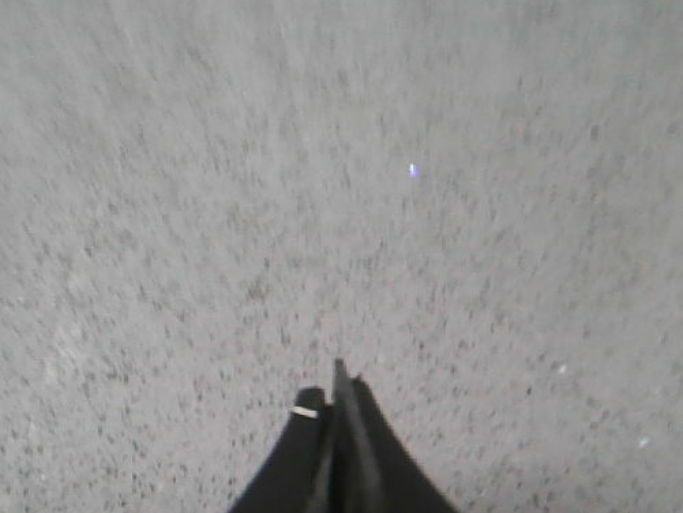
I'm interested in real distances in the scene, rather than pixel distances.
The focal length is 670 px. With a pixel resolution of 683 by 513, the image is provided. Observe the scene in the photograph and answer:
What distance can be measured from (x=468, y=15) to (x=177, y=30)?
0.17m

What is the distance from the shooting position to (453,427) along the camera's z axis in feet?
0.77

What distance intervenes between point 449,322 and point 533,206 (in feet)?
0.23

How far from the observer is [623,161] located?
0.989 ft

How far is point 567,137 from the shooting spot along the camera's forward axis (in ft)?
1.03

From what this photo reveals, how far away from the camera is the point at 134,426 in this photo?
24.7 centimetres

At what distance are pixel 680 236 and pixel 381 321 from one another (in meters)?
0.12

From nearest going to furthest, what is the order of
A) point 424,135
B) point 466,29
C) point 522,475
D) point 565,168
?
1. point 522,475
2. point 565,168
3. point 424,135
4. point 466,29

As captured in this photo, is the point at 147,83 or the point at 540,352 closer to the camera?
the point at 540,352

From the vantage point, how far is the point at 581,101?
0.33 metres

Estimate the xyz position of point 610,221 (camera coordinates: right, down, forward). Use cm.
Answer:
(11.1, -1.4, 28.2)

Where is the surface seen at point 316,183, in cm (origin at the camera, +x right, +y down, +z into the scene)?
(-1.1, -3.4, 31.2)

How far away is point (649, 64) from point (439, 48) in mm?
103

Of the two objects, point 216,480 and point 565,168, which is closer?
point 216,480

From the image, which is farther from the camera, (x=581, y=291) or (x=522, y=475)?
(x=581, y=291)

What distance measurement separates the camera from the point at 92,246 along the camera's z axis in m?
0.30

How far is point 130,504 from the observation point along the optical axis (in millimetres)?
230

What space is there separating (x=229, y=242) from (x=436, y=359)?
106 mm

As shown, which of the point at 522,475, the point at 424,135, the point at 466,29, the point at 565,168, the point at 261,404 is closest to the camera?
the point at 522,475

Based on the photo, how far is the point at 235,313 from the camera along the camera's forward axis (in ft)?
0.90

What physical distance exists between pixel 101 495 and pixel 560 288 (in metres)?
0.19

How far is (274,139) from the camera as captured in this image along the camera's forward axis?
33.3 cm

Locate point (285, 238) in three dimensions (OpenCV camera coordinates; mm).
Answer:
(-25, -8, 295)
